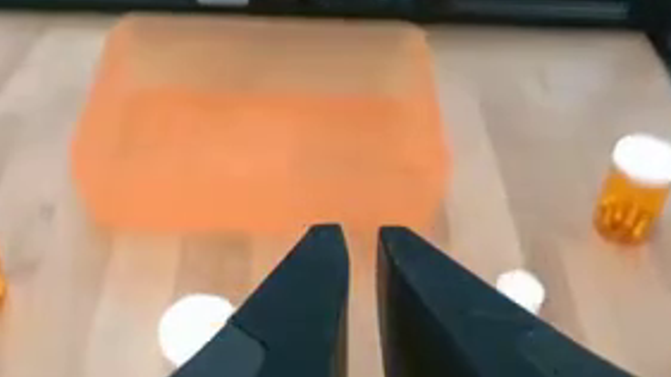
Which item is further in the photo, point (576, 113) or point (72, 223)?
point (576, 113)

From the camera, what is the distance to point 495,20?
0.752 meters

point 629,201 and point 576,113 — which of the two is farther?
point 576,113

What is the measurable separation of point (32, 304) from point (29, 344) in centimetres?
3.0

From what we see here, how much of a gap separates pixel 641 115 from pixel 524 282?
297 millimetres

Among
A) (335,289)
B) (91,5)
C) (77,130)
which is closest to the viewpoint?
(335,289)

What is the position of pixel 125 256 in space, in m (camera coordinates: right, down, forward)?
(-0.141, 0.045, 0.516)

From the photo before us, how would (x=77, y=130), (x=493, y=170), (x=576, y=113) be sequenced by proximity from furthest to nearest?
(x=576, y=113), (x=493, y=170), (x=77, y=130)

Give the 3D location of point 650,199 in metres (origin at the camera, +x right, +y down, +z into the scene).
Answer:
(0.209, 0.006, 0.529)

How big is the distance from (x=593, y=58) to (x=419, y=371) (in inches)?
27.46

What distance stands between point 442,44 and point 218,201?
31.8 centimetres

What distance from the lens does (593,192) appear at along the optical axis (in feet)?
1.952

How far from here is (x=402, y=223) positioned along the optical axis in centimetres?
52.9

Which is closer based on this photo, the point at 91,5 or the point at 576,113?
the point at 576,113

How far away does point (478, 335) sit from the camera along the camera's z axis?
2.92 inches

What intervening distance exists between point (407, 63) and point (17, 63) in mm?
341

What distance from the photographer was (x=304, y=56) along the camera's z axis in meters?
0.631

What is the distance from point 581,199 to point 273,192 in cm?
23.8

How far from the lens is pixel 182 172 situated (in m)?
0.487

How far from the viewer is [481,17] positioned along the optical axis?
749 millimetres

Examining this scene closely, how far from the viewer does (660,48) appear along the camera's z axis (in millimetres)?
748

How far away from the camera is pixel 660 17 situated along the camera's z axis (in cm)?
74.4

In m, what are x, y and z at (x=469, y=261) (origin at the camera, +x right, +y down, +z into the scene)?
(0.090, 0.048, 0.536)
